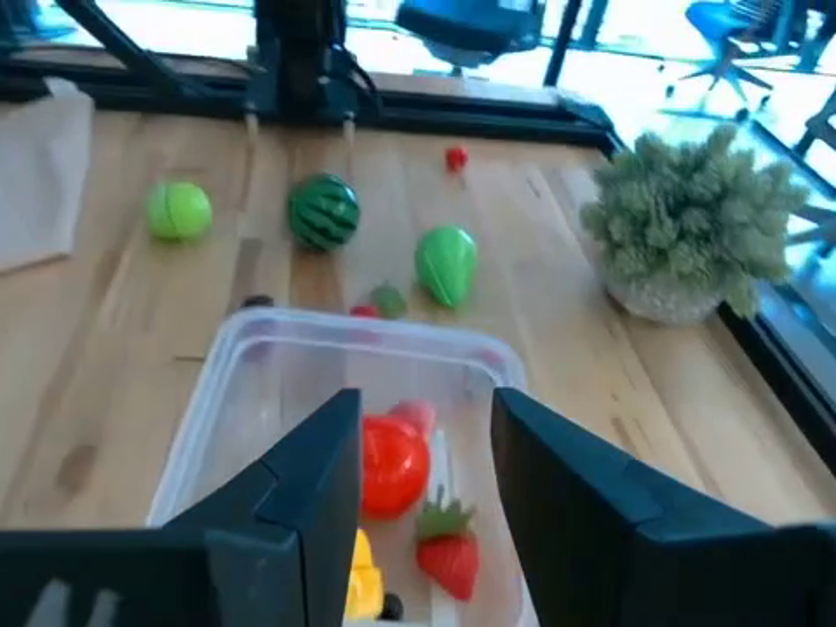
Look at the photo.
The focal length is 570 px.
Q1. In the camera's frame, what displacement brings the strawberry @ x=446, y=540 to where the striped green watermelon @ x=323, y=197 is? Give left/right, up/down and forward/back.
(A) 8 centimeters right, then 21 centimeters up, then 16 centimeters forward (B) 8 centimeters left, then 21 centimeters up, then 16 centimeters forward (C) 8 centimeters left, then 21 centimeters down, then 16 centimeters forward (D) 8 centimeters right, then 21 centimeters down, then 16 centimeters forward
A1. (B) 8 centimeters left, then 21 centimeters up, then 16 centimeters forward

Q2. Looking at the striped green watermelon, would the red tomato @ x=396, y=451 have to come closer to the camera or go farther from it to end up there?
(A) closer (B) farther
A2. (B) farther

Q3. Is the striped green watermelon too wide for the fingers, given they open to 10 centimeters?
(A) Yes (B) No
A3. (B) No

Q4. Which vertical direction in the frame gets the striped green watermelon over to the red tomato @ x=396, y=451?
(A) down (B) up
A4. (A) down

